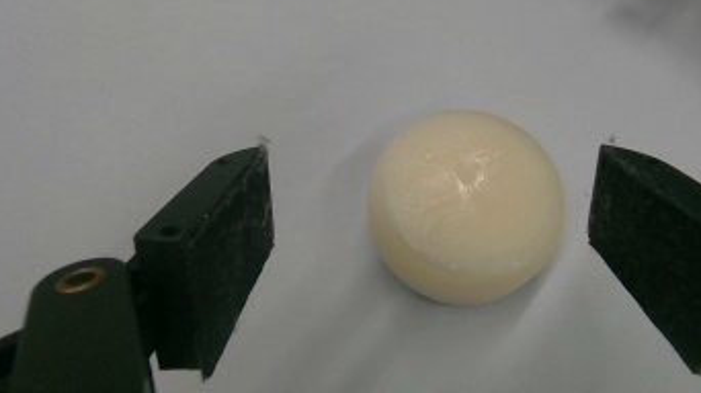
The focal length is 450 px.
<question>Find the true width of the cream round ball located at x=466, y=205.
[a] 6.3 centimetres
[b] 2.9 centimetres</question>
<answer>[a] 6.3 centimetres</answer>
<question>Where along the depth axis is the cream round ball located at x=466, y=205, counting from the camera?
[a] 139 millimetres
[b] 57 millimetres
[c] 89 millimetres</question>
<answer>[a] 139 millimetres</answer>
